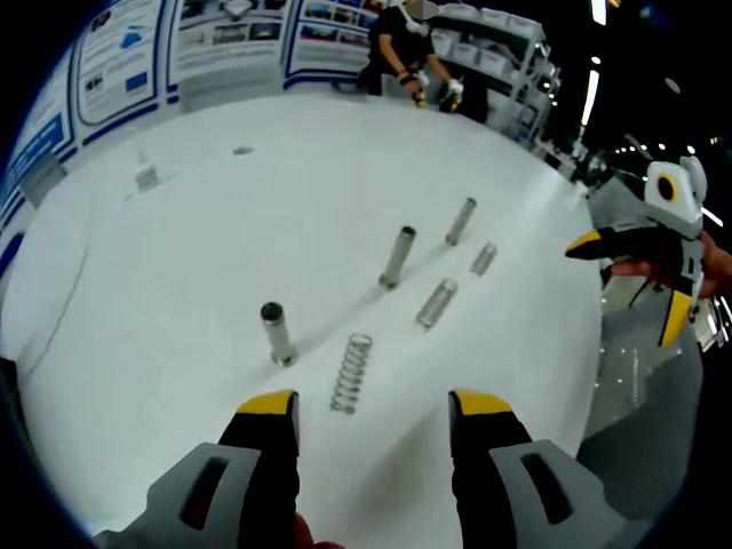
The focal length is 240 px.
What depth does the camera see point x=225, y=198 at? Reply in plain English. Relative to the camera, point x=225, y=198 sits at a depth of 23.9 cm.
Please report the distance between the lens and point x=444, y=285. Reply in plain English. In camera coordinates, point x=444, y=285 has a depth of 20.7 cm.
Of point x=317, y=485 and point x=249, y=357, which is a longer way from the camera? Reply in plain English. Out of point x=317, y=485 and point x=249, y=357, the one further from the camera is point x=249, y=357.
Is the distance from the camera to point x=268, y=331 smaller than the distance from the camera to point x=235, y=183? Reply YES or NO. YES
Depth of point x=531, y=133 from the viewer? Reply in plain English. From the lens, point x=531, y=133 is about 230.7 cm away.
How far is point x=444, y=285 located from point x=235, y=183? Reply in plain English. The direct distance between point x=444, y=285 and point x=235, y=183 works out to 27.8 cm.
